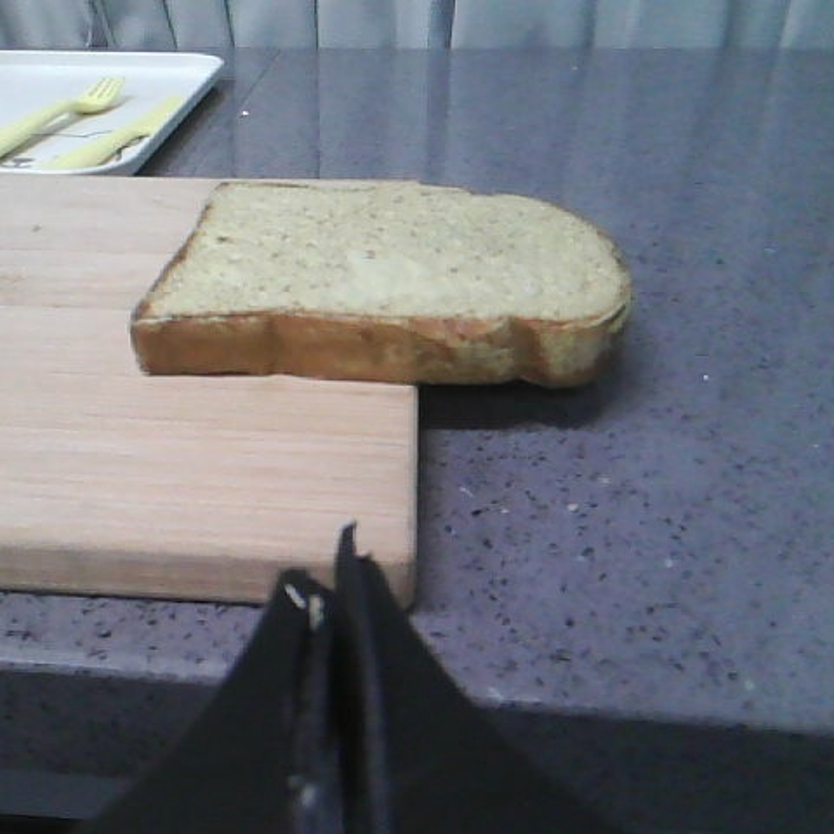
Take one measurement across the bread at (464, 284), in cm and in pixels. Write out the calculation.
True span ≈ 14.0 cm
Edges: (162, 273), (629, 291)
Apparent span = sqrt((629 - 162)^2 + (291 - 273)^2) = 467 px
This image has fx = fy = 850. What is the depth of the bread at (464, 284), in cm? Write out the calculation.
Depth = focal length * true span / apparent span = 850 * 14.0 / 467 = 25.5 cm
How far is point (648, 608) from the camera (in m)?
0.190
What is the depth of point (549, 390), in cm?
26.8
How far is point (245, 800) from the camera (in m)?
0.065
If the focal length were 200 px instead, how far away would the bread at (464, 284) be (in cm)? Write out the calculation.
Depth = focal length * true span / apparent span = 200 * 14.0 / 467 = 6.0 cm
